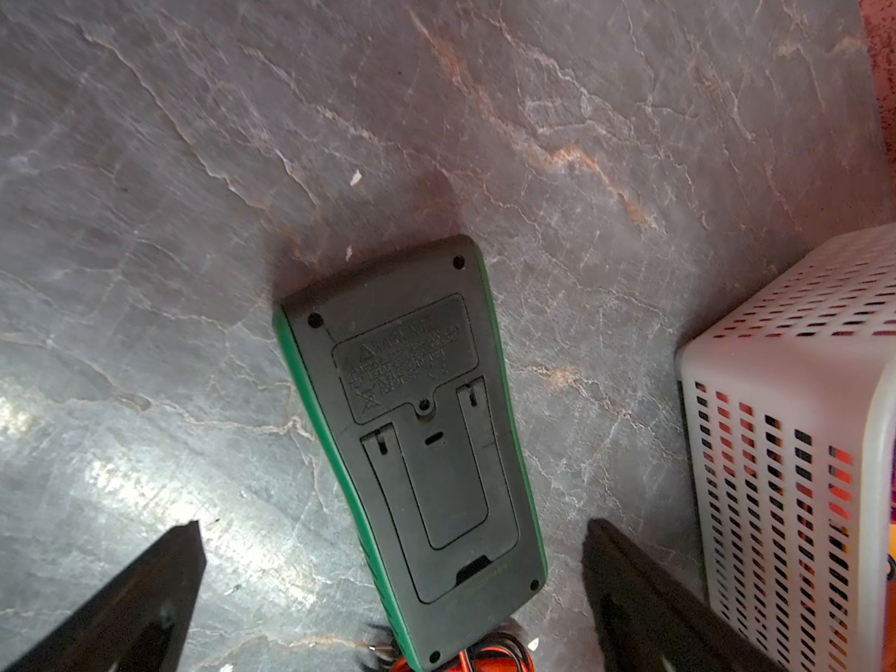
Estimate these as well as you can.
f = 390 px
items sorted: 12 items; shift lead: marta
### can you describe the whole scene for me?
a dark handheld meter with green edges lies face down on a grey, veined surface, with some red and black wires at its lower end. a pale plastic basket with lots of holes sits to the right, holding some colourful things. two dark gripper fingers poke in from the bottom of the view.

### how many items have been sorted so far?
12 items

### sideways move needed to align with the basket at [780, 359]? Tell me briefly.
Probably 20.1 cm to the right.

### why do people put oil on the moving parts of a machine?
it cuts down friction so the parts wear more slowly and run smoothly.

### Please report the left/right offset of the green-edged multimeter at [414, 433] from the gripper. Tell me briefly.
Should be 1.0 cm to the right.

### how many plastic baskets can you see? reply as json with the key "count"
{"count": 1}

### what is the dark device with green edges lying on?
a grey marble-look surface

